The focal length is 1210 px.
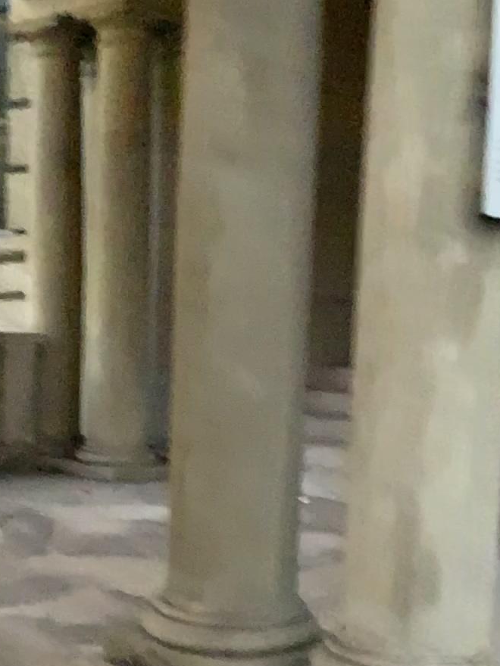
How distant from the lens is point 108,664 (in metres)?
3.72

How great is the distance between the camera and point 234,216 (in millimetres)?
3576

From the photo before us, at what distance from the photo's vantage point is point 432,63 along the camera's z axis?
3.19 m

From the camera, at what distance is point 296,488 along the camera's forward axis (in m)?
3.64

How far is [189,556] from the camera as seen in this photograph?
363 centimetres

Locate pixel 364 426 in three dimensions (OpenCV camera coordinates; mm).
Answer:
(304, 249, 3209)

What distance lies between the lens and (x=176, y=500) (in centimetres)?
363

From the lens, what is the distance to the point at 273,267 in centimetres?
358

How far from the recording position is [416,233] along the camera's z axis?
318 cm

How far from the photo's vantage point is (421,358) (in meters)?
3.16
